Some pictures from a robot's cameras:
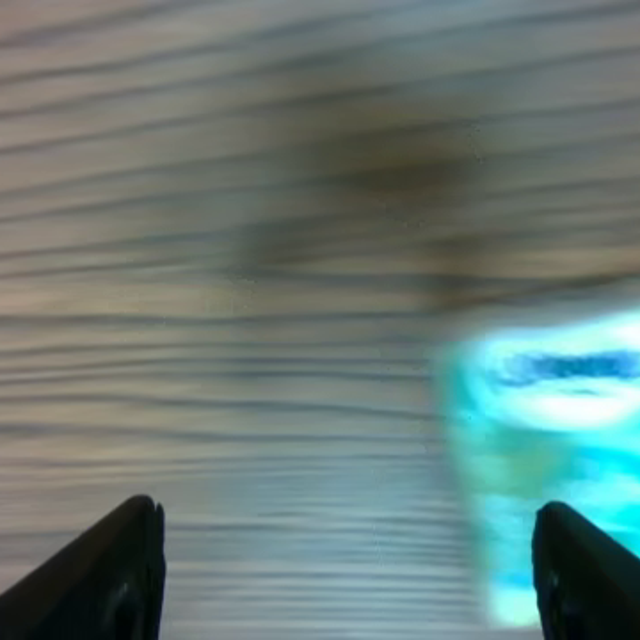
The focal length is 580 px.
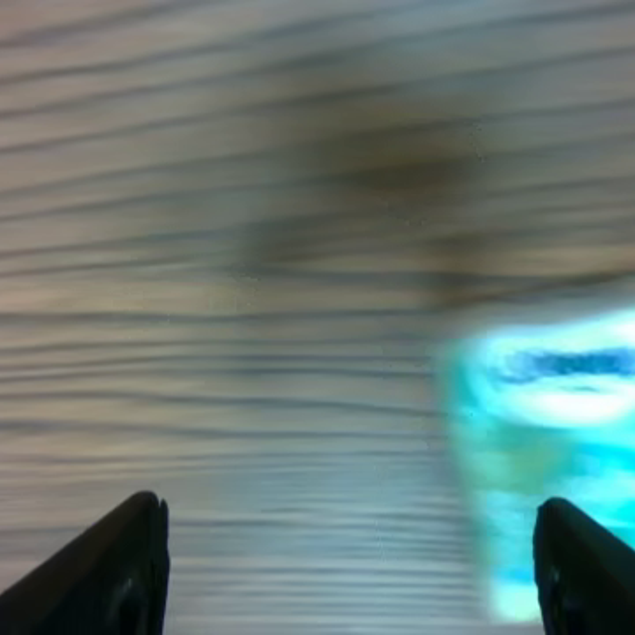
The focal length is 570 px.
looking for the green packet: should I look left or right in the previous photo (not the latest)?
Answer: right
